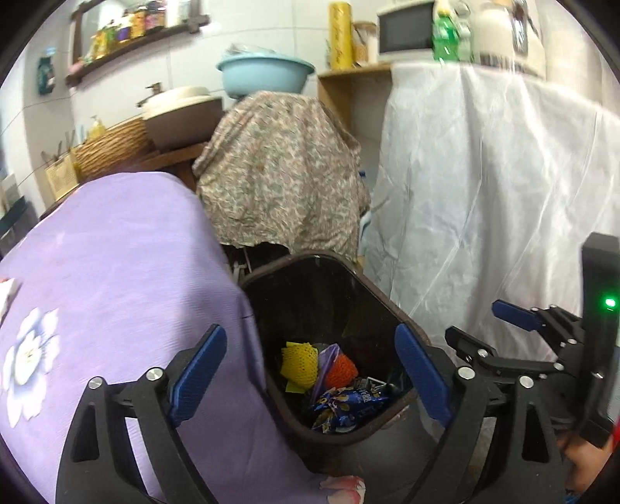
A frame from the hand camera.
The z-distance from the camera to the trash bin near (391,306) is 0.324 m.
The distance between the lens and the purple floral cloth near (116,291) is 0.139 m.
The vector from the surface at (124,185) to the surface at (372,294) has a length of 0.422 m.
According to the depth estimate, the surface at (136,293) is 0.139 m from the camera.
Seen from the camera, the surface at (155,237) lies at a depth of 0.189 m.
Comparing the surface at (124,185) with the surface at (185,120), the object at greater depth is the surface at (185,120).
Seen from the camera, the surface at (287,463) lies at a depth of 0.217 m.
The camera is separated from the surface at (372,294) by 0.347 m.
